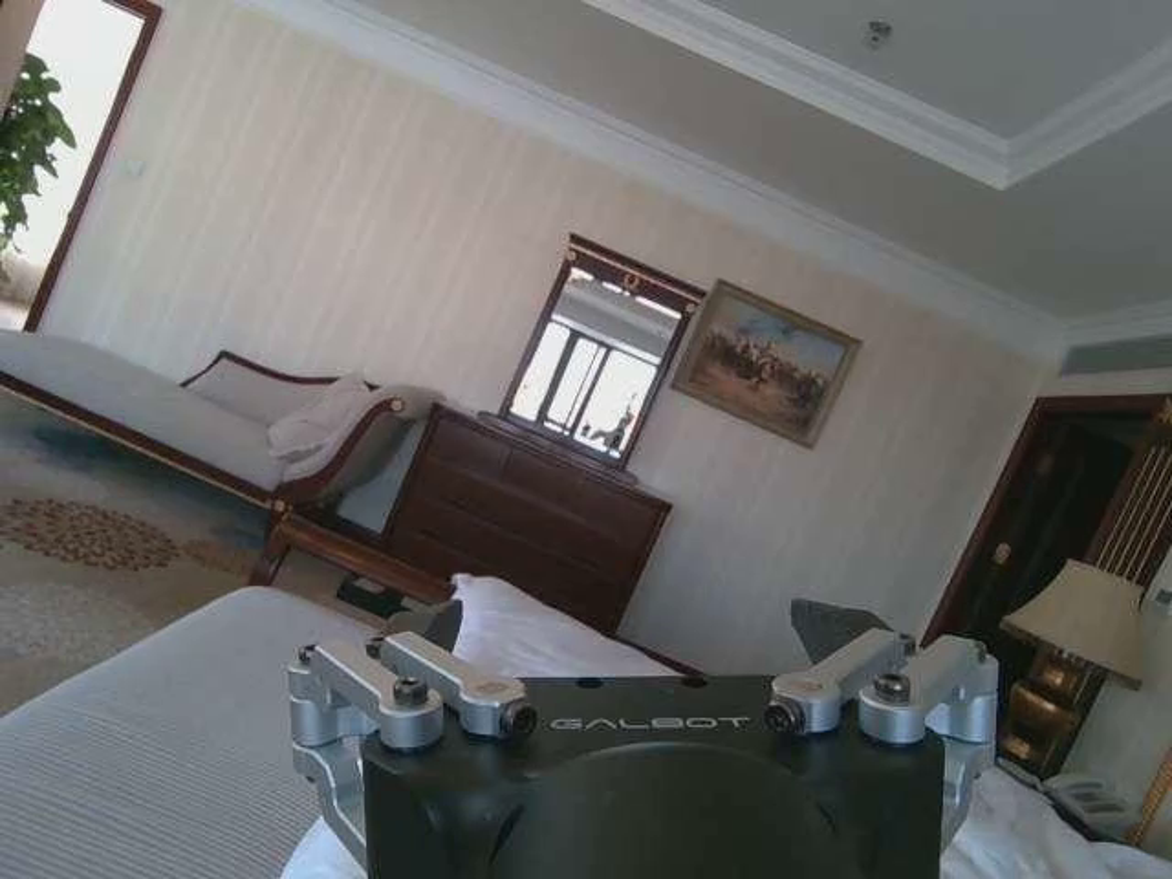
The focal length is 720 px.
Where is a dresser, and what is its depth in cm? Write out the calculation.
Pixel: (499, 504)
Edges: (407, 474), (641, 569)
Size in the image = √((641 − 407)² + (569 − 474)²) = 253 px
True size ≈ 114.1 cm
Distance = focal length × true size ÷ size in the image = 720 × 114.1 ÷ 253 = 324.7 cm
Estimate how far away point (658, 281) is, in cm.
358.0
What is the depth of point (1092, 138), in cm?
221.3
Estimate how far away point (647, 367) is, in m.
3.67
